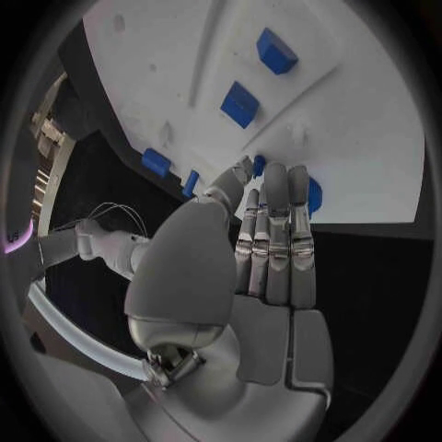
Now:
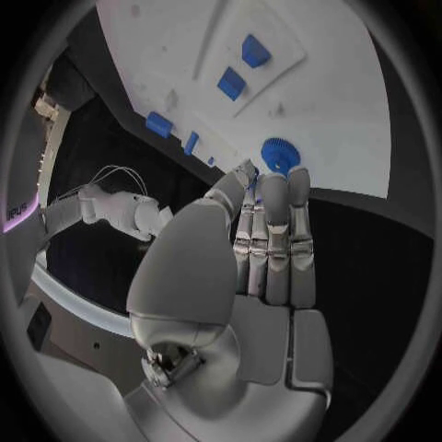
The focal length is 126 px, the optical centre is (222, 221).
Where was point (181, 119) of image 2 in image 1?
[179, 156]
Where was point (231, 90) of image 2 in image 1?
[240, 113]
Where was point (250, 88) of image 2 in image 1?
[265, 111]
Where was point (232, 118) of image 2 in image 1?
[239, 152]
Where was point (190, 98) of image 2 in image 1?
[187, 130]
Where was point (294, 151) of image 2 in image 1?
[316, 186]
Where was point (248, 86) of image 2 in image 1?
[262, 107]
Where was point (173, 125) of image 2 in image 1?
[171, 163]
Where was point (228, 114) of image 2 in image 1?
[235, 148]
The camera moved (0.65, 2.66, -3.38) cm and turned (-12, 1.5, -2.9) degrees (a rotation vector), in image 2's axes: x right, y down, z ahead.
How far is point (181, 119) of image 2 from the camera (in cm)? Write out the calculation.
Match in image 1: (179, 156)
Lens distortion: too large to triangulate
Depth by eye ≈ 21.5 cm
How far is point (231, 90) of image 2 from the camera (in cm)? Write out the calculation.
Match in image 1: (240, 113)
Lens distortion: too large to triangulate
Depth by eye ≈ 9.0 cm
